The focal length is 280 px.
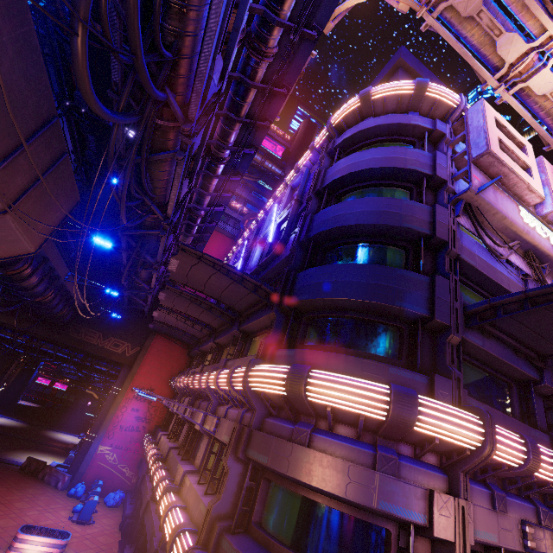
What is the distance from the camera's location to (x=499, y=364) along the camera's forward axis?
9023mm

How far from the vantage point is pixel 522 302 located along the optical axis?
7.56 meters

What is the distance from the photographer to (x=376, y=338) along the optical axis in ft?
26.8

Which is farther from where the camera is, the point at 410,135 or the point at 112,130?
the point at 410,135

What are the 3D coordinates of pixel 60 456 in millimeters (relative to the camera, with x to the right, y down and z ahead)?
(-21039, 17582, 26984)

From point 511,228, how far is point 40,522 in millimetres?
27284

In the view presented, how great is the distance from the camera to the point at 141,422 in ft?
77.2

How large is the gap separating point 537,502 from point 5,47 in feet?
53.4

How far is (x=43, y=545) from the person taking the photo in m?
12.6

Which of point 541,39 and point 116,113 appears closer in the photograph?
point 116,113

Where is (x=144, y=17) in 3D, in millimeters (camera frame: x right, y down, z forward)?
(-2710, -5323, 5688)

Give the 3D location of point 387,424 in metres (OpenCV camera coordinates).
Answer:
(2.41, 3.22, 6.00)

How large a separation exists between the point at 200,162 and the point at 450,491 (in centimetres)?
1569

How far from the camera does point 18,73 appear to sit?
6020 millimetres

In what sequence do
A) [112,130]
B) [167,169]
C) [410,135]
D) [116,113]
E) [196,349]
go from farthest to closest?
[196,349], [410,135], [167,169], [112,130], [116,113]

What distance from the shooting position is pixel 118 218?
22922 mm

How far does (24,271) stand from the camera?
46.2 feet

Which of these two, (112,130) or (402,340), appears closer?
(112,130)

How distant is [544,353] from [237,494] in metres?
10.8

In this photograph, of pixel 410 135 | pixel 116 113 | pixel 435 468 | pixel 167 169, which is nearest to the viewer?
pixel 116 113

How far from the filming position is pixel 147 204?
445 inches

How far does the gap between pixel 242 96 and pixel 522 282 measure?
13096 mm

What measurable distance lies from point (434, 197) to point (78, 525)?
25.7m
